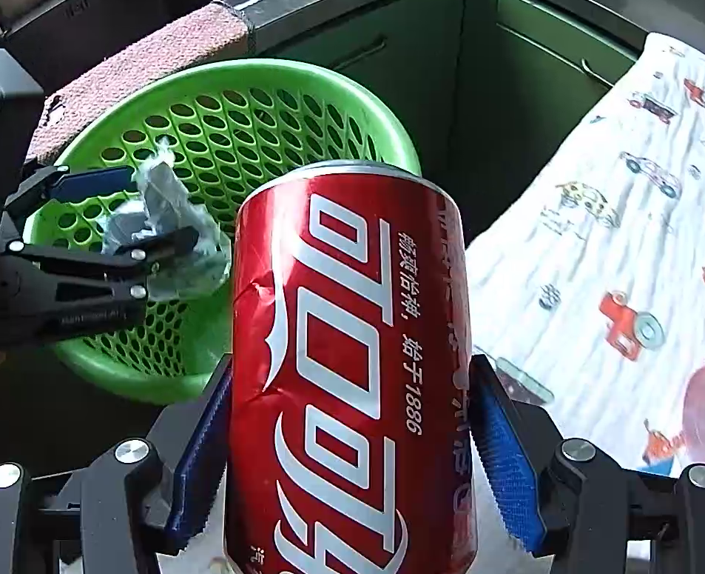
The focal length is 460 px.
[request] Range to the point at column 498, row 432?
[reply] 92 mm
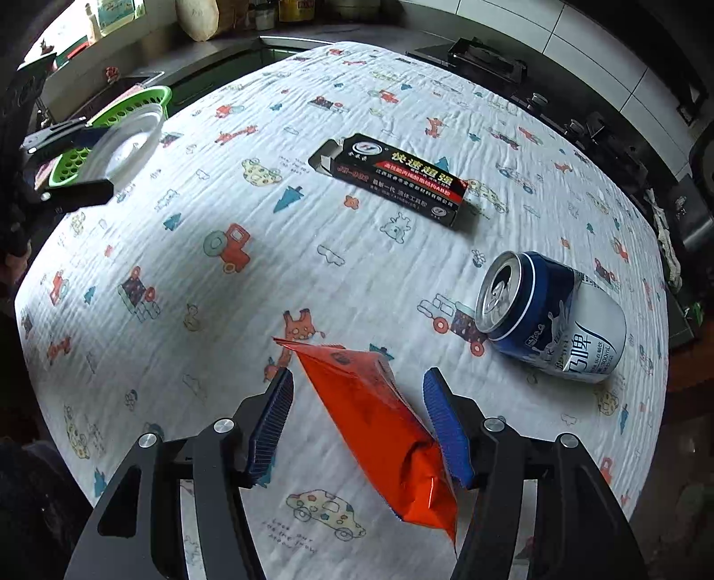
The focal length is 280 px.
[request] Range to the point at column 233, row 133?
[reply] 237 mm
